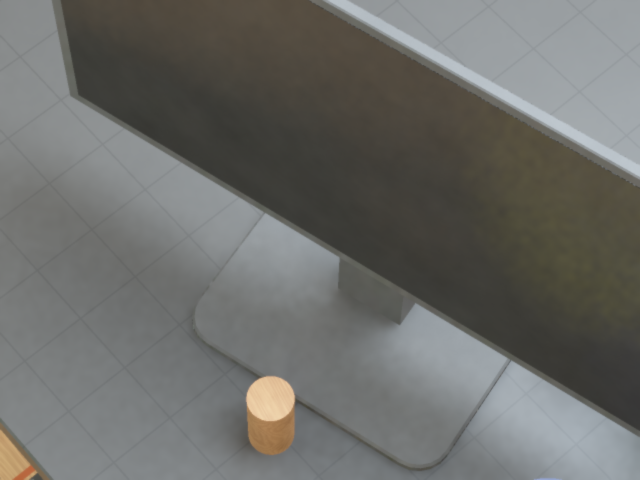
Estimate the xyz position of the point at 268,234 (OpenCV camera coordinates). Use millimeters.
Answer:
(-39, -4, 1534)

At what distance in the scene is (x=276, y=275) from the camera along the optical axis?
59.82 inches

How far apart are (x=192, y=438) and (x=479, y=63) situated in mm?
387

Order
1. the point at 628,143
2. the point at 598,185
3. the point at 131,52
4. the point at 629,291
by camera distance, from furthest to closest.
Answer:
the point at 628,143 > the point at 131,52 > the point at 629,291 > the point at 598,185

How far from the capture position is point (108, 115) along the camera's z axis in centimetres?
148.3

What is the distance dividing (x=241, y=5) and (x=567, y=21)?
1.580 ft

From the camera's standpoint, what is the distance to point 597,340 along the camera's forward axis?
1301 mm

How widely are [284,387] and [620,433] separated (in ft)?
0.837

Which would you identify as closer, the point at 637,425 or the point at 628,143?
the point at 637,425

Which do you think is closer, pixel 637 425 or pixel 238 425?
pixel 637 425

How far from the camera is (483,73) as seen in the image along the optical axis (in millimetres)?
1610

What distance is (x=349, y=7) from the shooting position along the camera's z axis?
3.790 feet

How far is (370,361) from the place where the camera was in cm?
149.0

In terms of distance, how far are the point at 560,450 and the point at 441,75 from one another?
0.422m

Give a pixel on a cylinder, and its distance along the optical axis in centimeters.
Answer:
(270, 415), 140.8 centimeters

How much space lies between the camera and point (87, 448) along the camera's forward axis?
1.468 meters

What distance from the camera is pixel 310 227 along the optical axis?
1428 millimetres

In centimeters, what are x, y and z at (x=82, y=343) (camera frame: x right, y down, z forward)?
(-17.7, 7.7, 150.4)
